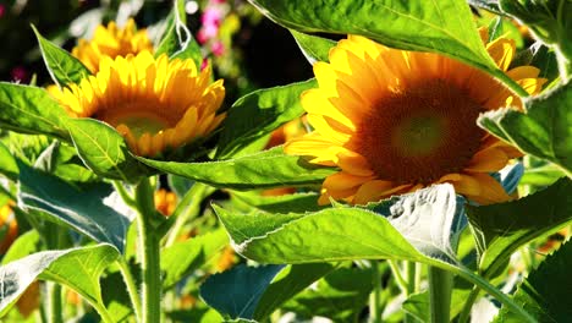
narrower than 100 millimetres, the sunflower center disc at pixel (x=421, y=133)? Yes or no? Yes
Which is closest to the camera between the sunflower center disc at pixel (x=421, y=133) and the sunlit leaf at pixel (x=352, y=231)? sunlit leaf
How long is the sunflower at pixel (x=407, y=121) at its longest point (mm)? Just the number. 161
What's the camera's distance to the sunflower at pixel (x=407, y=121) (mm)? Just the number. 1099
